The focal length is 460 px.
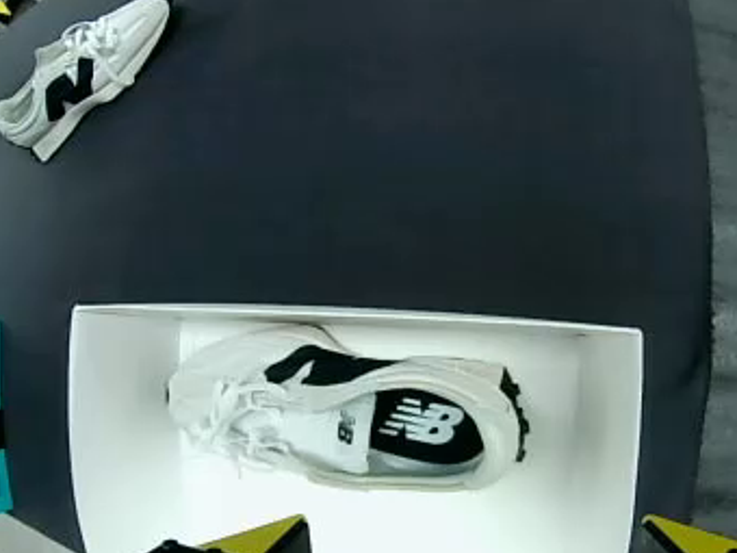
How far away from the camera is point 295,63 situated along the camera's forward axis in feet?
1.44

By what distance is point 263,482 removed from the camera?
381mm

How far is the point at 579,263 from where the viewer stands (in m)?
0.34

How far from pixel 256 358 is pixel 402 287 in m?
0.13

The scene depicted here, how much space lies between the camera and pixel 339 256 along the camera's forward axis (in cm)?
39.1

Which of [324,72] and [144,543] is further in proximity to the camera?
[324,72]

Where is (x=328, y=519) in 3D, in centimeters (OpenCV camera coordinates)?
(-4.4, 20.7, 36.0)

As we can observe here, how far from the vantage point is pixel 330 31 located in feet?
1.43

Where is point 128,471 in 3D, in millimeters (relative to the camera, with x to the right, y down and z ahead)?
(-218, 153, 334)

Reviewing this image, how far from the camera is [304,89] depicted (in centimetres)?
43.0

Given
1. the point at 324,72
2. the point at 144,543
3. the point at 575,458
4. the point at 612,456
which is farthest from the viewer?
the point at 324,72

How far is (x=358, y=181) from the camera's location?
15.65 inches

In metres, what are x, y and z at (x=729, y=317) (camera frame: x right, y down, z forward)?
(0.298, 0.024, 0.296)

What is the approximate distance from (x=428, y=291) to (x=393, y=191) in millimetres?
91

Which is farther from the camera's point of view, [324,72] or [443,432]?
[324,72]

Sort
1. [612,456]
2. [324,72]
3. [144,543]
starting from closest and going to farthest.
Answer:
[612,456]
[144,543]
[324,72]

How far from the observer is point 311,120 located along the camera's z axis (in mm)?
421

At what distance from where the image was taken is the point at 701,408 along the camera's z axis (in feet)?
0.96

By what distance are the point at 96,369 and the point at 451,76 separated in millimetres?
387

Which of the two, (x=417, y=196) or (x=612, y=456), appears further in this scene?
(x=417, y=196)

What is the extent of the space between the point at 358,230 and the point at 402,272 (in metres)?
0.05

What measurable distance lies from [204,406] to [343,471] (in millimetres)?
122

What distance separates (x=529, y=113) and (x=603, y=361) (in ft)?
0.75
